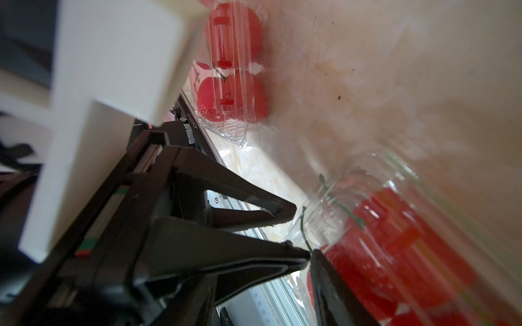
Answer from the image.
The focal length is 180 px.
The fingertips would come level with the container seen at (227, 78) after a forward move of 8 cm.
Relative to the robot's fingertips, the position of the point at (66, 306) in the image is lower.
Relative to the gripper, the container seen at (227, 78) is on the left.
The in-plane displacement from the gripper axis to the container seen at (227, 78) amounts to 3 cm to the left and 8 cm up.
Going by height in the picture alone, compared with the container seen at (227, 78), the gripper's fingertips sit lower.
